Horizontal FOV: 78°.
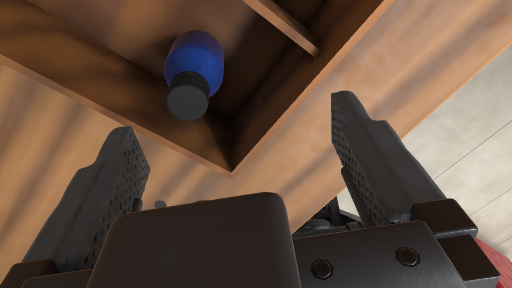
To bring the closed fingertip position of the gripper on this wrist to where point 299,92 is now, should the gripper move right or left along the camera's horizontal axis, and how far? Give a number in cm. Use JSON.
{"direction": "right", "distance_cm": 3.7}

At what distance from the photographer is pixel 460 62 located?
0.27 meters

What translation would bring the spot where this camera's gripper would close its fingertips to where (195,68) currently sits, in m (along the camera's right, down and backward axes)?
(-0.027, -0.041, -0.038)

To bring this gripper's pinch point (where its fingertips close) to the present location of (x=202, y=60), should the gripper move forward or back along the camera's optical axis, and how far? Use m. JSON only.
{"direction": "forward", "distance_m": 0.043}

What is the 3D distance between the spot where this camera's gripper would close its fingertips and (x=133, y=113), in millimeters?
82

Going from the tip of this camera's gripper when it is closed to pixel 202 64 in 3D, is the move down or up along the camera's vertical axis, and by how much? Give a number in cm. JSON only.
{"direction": "up", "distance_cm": 4.5}

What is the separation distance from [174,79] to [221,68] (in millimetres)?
39

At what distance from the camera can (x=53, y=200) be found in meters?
0.33

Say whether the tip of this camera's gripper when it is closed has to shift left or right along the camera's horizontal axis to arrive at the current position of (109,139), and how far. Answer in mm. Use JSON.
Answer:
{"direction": "left", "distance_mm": 55}

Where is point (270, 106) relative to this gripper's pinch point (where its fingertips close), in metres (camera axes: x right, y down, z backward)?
(0.020, -0.021, -0.064)

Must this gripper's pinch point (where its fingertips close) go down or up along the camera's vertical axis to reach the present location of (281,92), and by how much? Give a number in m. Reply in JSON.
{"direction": "up", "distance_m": 0.030}

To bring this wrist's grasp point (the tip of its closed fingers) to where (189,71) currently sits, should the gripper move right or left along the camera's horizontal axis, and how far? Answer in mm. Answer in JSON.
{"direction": "left", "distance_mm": 29}

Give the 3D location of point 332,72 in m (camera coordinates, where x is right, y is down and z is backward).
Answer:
(0.065, -0.061, -0.271)

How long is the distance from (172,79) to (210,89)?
26 millimetres

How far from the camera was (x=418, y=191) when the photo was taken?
0.299ft

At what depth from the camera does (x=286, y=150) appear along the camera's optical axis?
0.32 meters

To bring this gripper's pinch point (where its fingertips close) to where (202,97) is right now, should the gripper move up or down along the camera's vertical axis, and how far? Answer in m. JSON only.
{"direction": "up", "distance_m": 0.021}

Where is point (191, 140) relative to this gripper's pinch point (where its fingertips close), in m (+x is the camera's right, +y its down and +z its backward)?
(-0.035, 0.003, -0.063)

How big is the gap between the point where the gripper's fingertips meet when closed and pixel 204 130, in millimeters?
88

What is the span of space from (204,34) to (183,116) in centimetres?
7.6
